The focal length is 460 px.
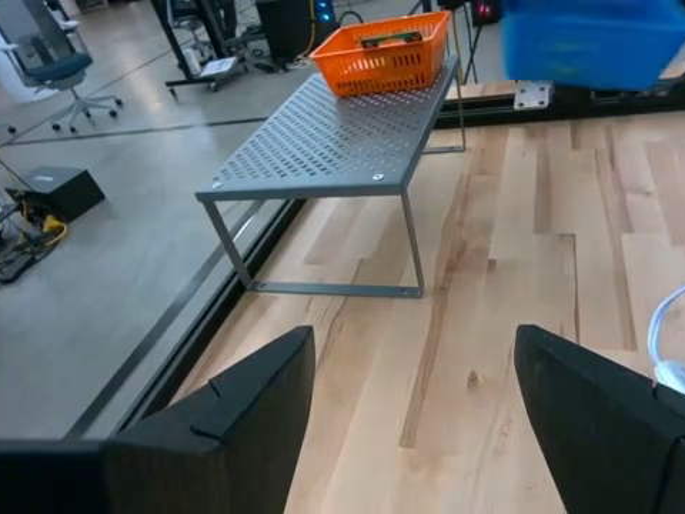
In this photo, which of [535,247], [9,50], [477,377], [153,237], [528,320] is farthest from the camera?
[9,50]

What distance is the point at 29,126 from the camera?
14.457 ft

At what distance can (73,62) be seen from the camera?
377.7 cm

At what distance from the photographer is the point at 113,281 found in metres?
2.295

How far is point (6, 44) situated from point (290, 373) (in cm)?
473.4

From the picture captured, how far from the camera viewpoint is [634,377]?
0.074 meters

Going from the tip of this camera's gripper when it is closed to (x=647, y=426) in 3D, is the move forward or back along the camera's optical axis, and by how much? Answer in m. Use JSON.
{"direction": "back", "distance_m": 0.048}

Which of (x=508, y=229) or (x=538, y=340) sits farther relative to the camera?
(x=508, y=229)

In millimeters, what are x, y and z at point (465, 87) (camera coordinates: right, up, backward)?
(224, 306, -821)

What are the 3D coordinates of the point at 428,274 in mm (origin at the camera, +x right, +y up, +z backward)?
(93, -19, -487)

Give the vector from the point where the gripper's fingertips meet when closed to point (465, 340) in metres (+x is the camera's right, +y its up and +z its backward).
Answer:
(0.093, -0.055, -0.300)

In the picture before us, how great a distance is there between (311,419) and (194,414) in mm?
343

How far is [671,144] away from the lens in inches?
21.67

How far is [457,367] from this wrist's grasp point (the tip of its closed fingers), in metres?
0.301

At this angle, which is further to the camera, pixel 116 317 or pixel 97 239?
pixel 97 239

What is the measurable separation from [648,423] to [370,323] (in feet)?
1.306

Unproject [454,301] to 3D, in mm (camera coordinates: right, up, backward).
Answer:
(111, -44, -448)

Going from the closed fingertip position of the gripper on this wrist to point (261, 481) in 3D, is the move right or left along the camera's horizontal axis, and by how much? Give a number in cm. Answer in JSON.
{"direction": "left", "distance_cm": 3.1}

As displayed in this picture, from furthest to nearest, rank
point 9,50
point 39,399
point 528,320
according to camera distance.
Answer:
point 9,50 → point 39,399 → point 528,320

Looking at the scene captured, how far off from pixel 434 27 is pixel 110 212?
9.144 ft

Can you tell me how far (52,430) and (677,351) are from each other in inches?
74.88

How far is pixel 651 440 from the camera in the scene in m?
0.059

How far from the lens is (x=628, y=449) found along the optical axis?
0.064 m

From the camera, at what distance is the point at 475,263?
0.482m

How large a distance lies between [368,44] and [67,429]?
5.530 ft

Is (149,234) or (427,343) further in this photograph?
(149,234)

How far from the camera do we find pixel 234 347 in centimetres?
47.9
